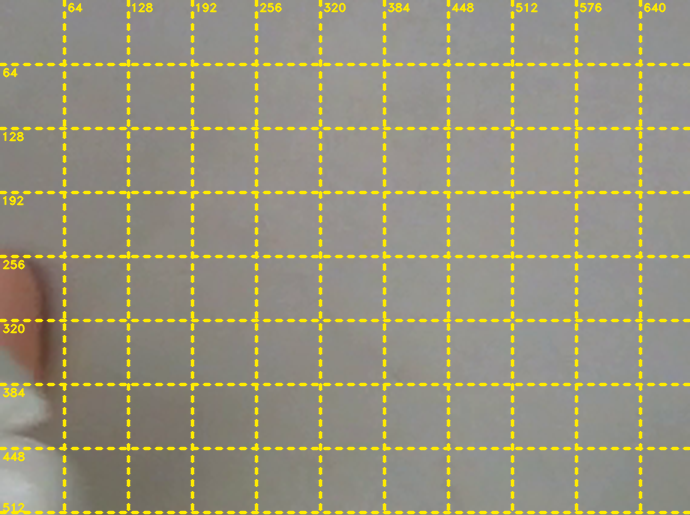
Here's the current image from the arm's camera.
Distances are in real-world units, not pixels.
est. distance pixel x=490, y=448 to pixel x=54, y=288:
0.12 metres
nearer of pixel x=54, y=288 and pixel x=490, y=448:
pixel x=490, y=448
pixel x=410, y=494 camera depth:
0.20 metres
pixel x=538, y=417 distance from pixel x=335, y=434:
0.04 metres
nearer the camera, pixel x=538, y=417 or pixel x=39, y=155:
pixel x=538, y=417
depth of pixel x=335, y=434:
0.21 metres
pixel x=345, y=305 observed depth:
0.21 metres
